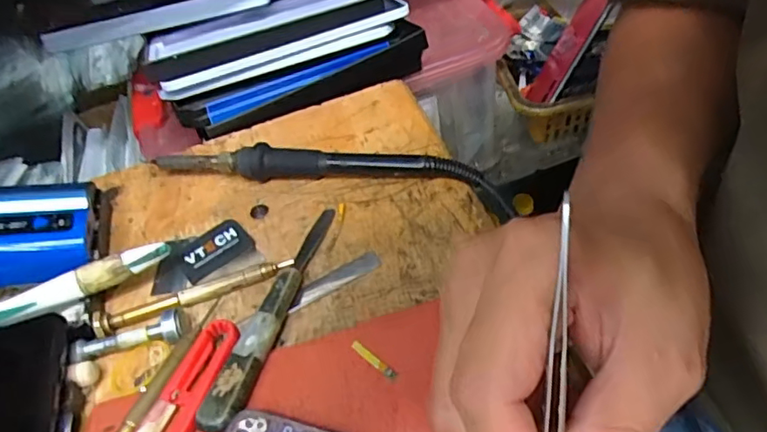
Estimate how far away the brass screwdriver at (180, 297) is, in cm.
28.8
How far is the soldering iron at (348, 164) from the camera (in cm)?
33.1
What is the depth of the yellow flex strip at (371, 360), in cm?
24.7
